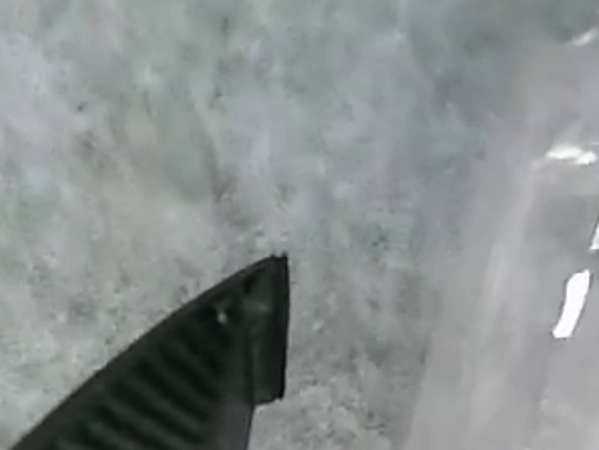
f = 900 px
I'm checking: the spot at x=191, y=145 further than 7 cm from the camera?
Yes
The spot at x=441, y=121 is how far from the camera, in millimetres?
153 mm
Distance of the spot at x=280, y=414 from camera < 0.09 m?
No
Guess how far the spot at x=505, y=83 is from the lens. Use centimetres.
14.9 cm
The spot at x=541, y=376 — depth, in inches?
6.9 in
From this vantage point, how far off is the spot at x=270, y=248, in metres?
0.168 m
